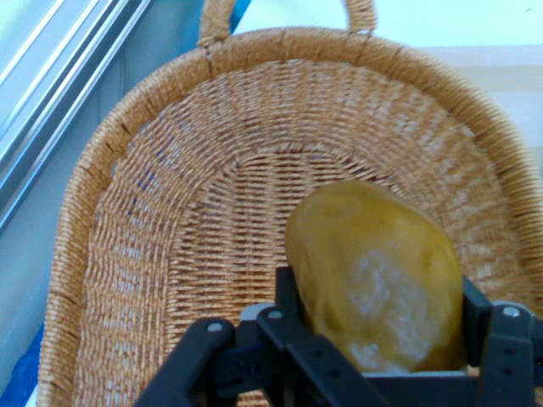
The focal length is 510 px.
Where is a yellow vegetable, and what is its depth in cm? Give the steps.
Pixel: (377, 271)
Opposite edges: (296, 279), (461, 273)
Size in the image = √((461 - 296)² + (279 - 273)²) = 165 px
Real size ≈ 4.9 cm
Depth = focal length · real size / size in the image = 510 · 4.9 / 165 = 15.1 cm
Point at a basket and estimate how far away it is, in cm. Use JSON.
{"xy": [191, 175], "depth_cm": 35.5}
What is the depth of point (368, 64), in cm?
32.9
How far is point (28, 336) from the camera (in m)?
0.567
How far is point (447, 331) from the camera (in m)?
0.141
